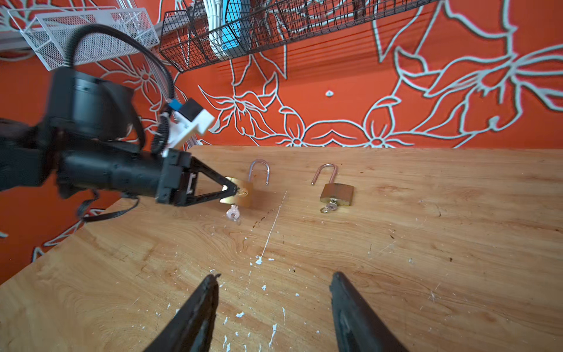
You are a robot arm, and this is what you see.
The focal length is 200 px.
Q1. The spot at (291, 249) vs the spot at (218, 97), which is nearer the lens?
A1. The spot at (291, 249).

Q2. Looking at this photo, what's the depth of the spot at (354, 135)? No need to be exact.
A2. 55 centimetres.

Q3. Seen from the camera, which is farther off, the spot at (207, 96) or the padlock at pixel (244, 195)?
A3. The spot at (207, 96).

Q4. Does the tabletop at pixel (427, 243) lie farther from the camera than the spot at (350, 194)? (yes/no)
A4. No.

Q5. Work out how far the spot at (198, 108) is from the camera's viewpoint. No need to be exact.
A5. 30 centimetres.

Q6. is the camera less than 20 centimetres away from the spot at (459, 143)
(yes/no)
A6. No.

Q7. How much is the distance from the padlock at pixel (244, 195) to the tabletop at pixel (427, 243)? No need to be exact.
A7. 29 centimetres.

